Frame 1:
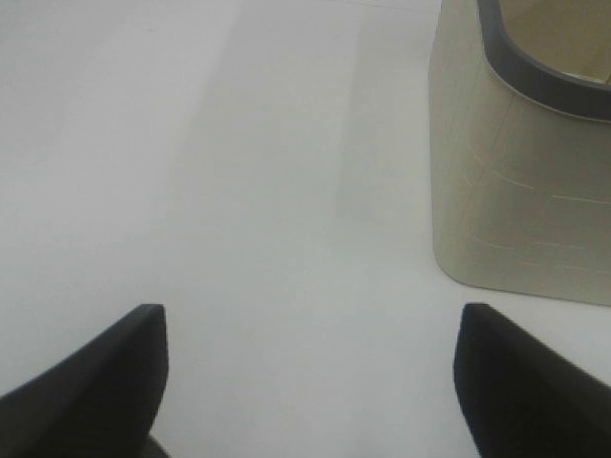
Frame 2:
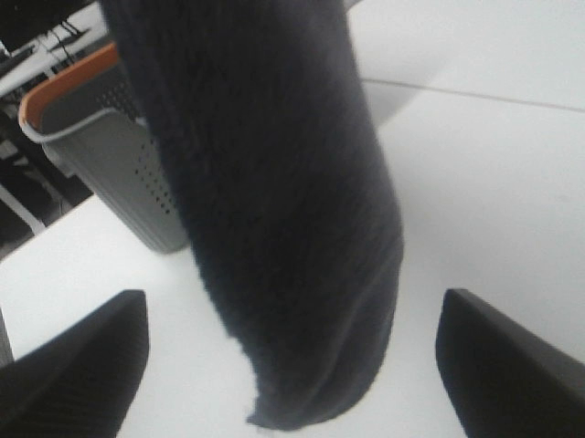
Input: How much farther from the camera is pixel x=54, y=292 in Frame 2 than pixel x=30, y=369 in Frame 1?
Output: 24.6 centimeters.
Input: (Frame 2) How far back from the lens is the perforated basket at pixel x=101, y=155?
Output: 43.8 centimeters.
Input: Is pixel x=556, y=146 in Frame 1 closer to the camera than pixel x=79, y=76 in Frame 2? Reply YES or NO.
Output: YES.
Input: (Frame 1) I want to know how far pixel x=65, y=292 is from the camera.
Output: 39.8 centimeters.
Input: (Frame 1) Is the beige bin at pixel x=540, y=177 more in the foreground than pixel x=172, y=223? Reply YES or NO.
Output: YES.
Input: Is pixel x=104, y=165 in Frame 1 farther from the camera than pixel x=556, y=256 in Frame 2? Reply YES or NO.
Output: YES.
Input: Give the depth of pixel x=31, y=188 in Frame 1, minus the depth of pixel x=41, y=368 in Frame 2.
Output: 37.8 centimeters.
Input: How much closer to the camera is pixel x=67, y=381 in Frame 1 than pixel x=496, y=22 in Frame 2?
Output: 58.8 centimeters.
